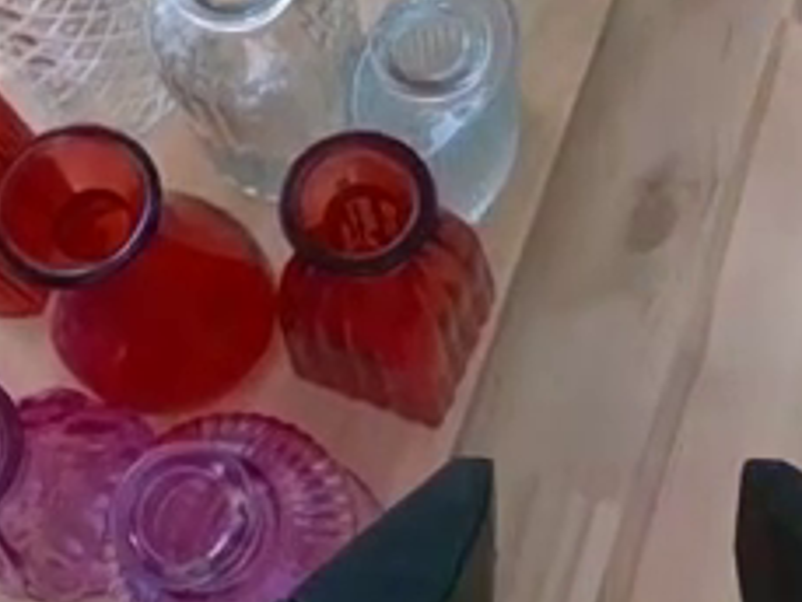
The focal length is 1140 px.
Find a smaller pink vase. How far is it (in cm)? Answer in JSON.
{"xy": [236, 512], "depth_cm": 24.0}
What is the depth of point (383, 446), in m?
0.363
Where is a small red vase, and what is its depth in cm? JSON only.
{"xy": [145, 257], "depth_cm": 29.5}
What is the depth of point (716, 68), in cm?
45.4
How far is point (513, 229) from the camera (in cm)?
38.7
